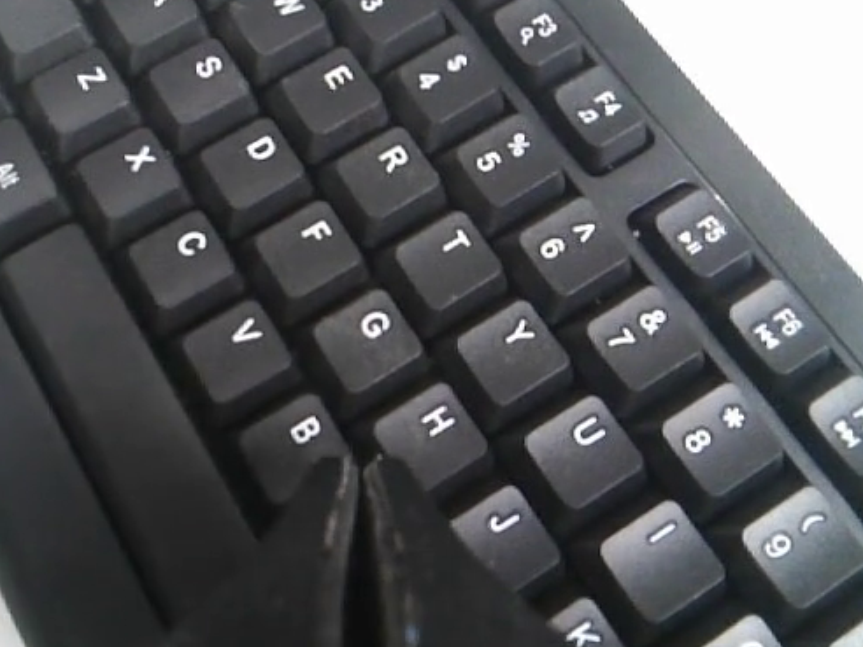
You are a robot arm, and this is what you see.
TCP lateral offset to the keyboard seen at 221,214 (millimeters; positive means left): 23
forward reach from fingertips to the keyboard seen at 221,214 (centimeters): 4.5
